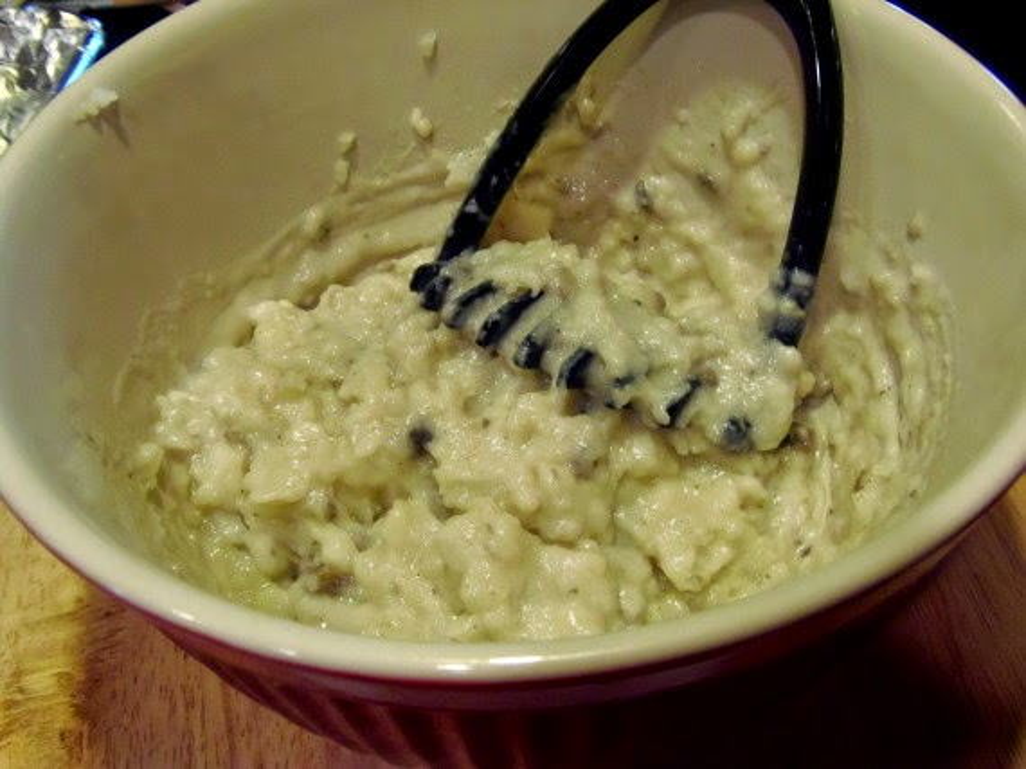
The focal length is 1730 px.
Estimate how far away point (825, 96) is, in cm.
37.7
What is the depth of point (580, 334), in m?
0.382
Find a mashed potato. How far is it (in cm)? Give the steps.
Position in the image: (526, 460)
Edge pixels: (144, 481), (944, 330)
Apparent size = √((944 - 144)² + (481 - 330)²) = 814 px
Physical size ≈ 18.0 cm
Distance from the camera = focal length × physical size / apparent size = 1730 × 18.0 / 814 = 38.3 cm
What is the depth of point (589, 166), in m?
0.430
